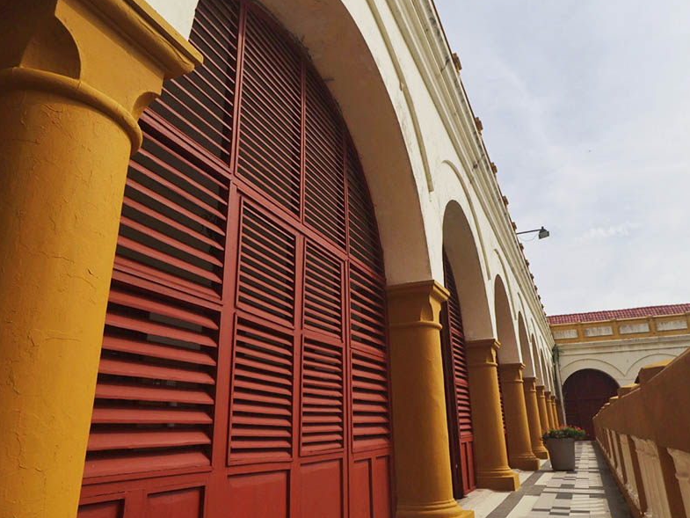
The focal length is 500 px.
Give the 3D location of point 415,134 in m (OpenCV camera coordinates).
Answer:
(0.72, -1.25, 4.98)

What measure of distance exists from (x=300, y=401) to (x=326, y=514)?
2.72ft

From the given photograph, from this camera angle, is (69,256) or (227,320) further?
(227,320)

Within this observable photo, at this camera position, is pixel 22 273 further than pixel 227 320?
No

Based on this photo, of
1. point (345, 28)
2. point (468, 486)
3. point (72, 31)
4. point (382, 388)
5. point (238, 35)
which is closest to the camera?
point (72, 31)

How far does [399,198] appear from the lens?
482cm

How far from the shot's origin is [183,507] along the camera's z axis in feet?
7.21

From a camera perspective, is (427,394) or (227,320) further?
(427,394)

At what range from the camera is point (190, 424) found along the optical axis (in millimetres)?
2320

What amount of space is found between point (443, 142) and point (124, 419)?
16.8 ft

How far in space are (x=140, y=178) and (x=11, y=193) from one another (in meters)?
1.36

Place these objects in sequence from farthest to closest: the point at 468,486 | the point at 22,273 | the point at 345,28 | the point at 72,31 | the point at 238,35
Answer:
the point at 468,486 → the point at 345,28 → the point at 238,35 → the point at 72,31 → the point at 22,273

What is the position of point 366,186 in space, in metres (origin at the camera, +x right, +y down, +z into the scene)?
(0.23, -0.71, 4.92)

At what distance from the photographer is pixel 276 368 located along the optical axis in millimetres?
2984

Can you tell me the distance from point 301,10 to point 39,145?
9.47ft

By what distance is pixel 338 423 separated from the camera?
143 inches

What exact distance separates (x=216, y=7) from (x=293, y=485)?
2.92 meters

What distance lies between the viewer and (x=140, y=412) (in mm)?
2010

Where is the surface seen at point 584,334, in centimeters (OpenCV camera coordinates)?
(1159, 365, 2356)

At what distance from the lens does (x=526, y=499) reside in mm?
6499

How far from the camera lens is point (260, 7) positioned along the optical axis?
363 centimetres

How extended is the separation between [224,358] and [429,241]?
111 inches

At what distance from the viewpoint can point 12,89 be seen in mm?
1311
